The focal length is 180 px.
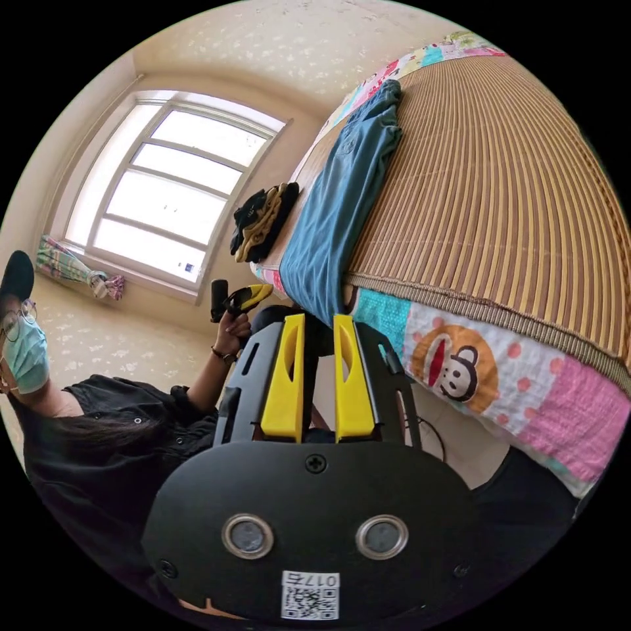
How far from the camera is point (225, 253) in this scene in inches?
52.29

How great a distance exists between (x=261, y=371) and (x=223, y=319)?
0.370 m

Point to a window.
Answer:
(171, 190)

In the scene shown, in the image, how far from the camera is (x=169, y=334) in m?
1.154

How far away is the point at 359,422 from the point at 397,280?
0.345ft

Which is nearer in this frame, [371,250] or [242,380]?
[242,380]

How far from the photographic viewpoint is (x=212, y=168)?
1121mm

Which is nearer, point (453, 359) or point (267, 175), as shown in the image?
point (453, 359)

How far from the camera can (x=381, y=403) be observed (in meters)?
0.065

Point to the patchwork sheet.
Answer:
(526,388)

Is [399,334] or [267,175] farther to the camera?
[267,175]

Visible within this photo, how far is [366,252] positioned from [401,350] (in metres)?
0.096

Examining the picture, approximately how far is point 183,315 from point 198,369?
61.1cm

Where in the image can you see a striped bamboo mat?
(499, 177)

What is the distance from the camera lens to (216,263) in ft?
4.330

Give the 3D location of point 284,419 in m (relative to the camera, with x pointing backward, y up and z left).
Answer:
(-0.062, -0.035, 0.010)

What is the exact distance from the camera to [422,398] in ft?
1.823

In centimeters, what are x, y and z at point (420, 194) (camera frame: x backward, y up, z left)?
(-12.2, 11.1, -9.4)

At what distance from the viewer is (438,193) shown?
10.6cm

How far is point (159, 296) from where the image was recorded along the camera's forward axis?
1197 millimetres
